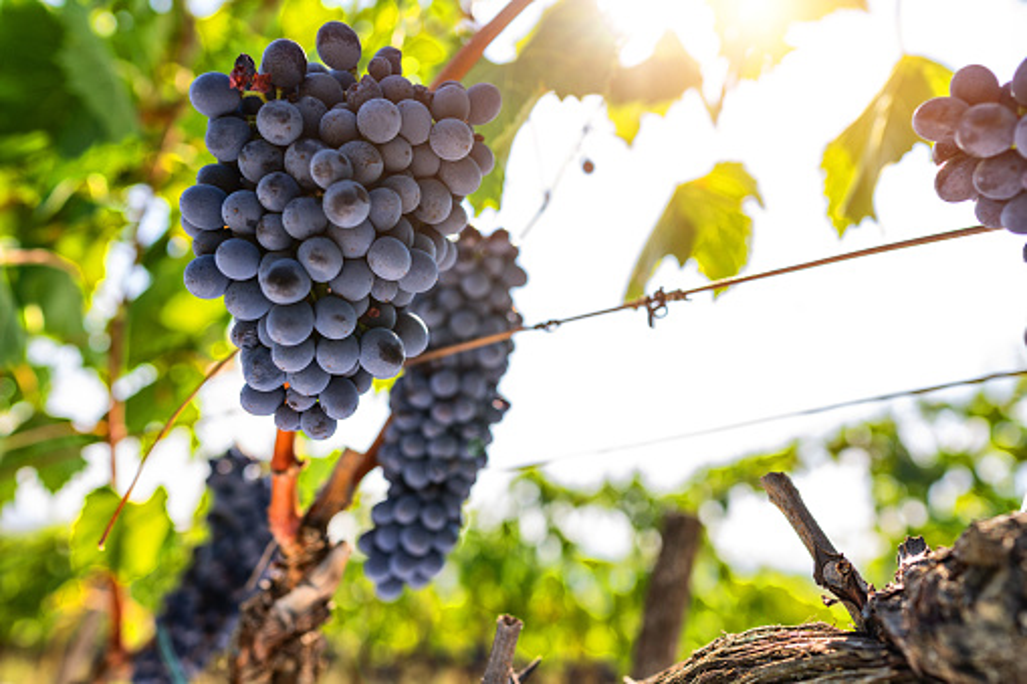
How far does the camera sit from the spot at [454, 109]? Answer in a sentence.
The depth is 9.6 inches.
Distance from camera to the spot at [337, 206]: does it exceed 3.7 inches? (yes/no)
yes
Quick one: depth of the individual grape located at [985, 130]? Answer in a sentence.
That's 8.4 inches.
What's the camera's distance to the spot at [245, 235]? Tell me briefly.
Looks like 9.2 inches.
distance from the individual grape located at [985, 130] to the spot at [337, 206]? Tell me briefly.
Looks like 6.3 inches.
